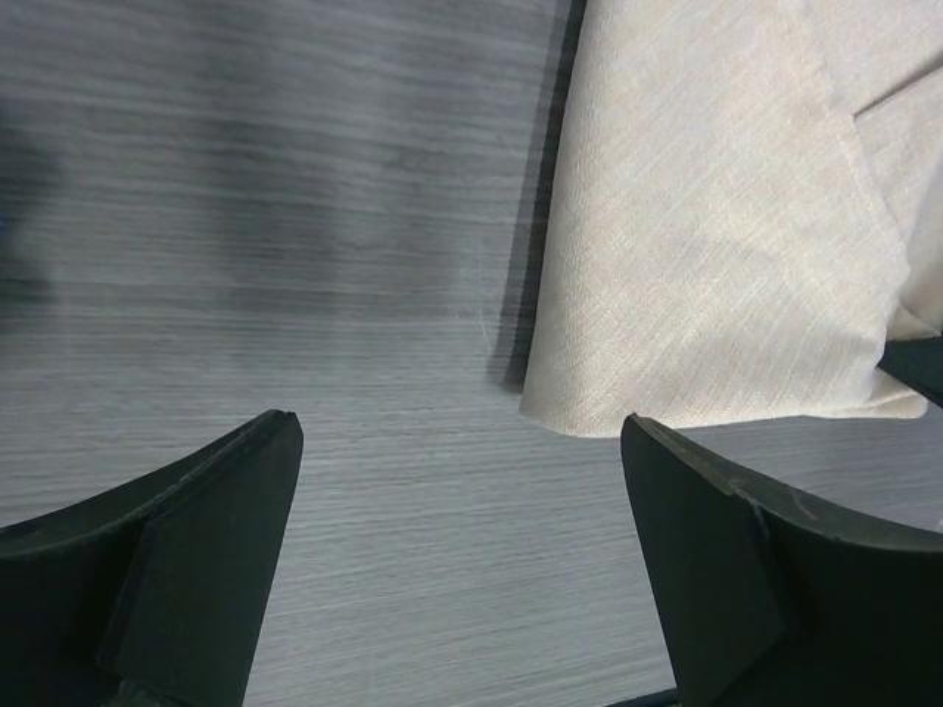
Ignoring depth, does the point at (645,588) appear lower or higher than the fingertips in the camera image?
Lower.

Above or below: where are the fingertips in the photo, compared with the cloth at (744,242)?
Below.

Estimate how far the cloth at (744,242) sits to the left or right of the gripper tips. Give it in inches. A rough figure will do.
4 inches to the right.

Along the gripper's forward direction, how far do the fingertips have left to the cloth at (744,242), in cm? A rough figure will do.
10 centimetres.

